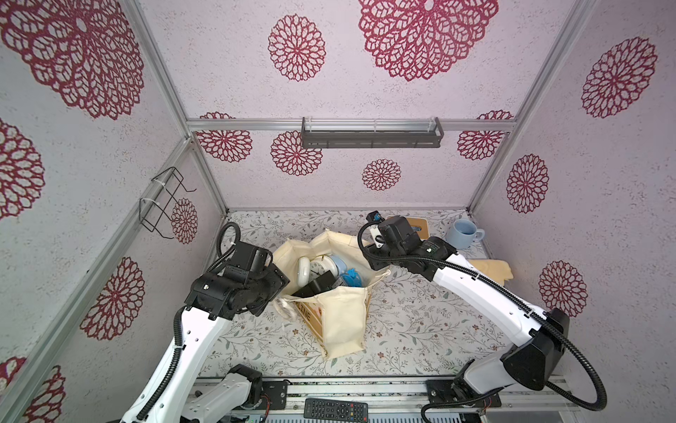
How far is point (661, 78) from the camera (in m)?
0.545
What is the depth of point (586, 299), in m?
0.718
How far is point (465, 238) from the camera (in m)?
1.078
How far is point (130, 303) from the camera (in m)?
0.715
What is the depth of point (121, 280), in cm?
68.7
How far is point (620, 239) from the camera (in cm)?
62.6
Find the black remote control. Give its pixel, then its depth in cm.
(352, 411), 71.9 cm
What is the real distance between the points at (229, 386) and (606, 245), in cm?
98.1
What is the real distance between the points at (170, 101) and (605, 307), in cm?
138.7
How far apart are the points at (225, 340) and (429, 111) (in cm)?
104.3
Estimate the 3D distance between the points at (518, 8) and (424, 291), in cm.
87.9
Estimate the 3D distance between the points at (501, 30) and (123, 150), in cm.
109.4
